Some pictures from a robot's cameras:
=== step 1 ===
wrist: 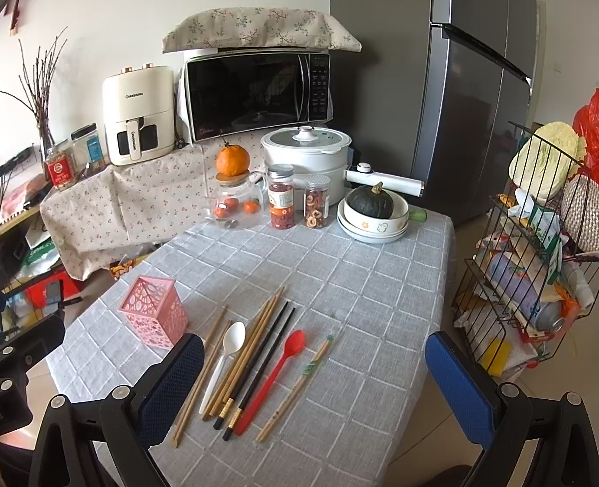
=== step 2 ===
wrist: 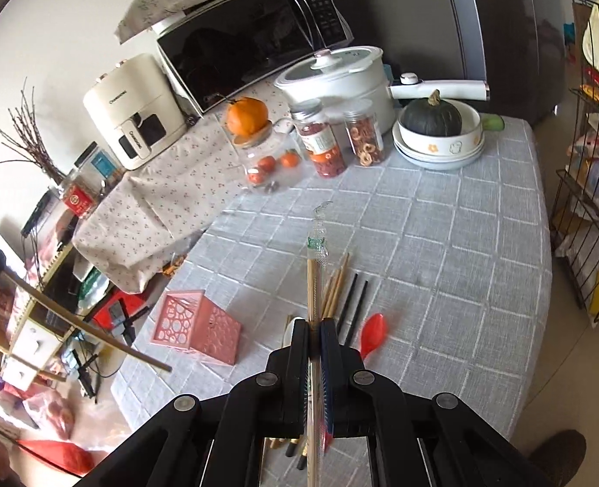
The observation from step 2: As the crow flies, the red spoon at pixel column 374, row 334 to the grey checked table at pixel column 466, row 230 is 0.19m.
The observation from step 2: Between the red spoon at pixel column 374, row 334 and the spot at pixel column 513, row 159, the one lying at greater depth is the spot at pixel column 513, row 159.
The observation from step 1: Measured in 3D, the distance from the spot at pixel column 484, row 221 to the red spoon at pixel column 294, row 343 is 1.27m.
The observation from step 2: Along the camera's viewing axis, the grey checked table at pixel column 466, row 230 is 0.32m out.
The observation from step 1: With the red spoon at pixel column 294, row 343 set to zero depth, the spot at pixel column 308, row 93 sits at 0.37m.
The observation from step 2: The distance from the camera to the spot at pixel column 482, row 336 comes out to 0.23m.
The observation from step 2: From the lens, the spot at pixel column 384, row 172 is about 0.45m away.
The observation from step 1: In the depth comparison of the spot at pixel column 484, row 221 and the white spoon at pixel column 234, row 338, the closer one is the white spoon at pixel column 234, row 338.
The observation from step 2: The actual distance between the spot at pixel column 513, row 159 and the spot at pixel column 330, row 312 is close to 0.42m.
